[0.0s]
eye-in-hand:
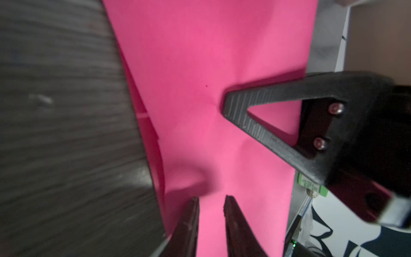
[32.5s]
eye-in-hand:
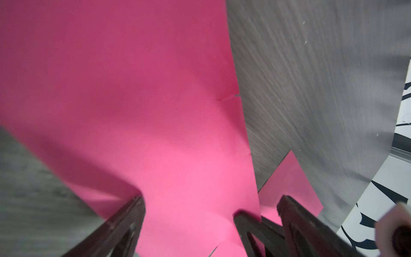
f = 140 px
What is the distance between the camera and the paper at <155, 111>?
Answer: About 3.1 inches.
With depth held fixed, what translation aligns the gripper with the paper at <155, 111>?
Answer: 1.2 inches to the left, 2.3 inches up.
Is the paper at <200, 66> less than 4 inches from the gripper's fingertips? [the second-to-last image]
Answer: Yes.
